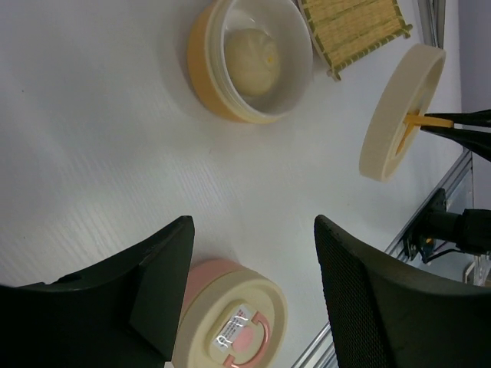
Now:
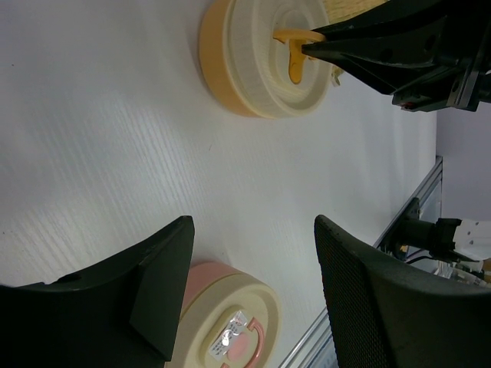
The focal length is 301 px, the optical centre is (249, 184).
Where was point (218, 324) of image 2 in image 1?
[221, 317]
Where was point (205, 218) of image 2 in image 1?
[209, 216]
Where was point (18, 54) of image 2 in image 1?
[26, 79]
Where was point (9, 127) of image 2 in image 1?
[22, 144]
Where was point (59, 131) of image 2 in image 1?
[66, 144]
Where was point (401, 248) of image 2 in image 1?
[427, 241]
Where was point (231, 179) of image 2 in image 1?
[234, 179]
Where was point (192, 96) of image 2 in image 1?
[189, 103]
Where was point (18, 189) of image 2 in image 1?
[34, 198]
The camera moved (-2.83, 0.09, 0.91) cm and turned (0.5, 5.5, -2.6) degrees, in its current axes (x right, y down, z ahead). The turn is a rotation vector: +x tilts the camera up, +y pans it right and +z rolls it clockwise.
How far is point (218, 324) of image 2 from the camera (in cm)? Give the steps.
Same point in image 1: (221, 317)
Lens distortion: small
Without the rotation = (221, 317) rotated by (-0.5, -5.5, 2.6) degrees = (185, 320)
Shift in x = 185 − 218 = -33 px
Pixels from centre = 185 − 249 = -64 px
Depth = (focal length × move right − pixels from centre × move ahead) ÷ shift = (301 × (-2.83) − (-64) × 0.91) ÷ (-33) = (-851.83 − (-58.24)) ÷ (-33) = -793.59 ÷ (-33) = 24.0 cm
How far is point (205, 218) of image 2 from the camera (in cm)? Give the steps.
Same point in image 1: (209, 216)
Lens distortion: small
Without the rotation = (209, 216) rotated by (-0.5, -5.5, 2.6) degrees = (178, 217)
Shift in x = 178 − 205 = -27 px
Pixels from centre = 178 − 249 = -71 px
Depth = (focal length × move right − pixels from centre × move ahead) ÷ shift = (301 × (-2.83) − (-71) × 0.91) ÷ (-27) = (-851.83 − (-64.61)) ÷ (-27) = -787.22 ÷ (-27) = 29.2 cm
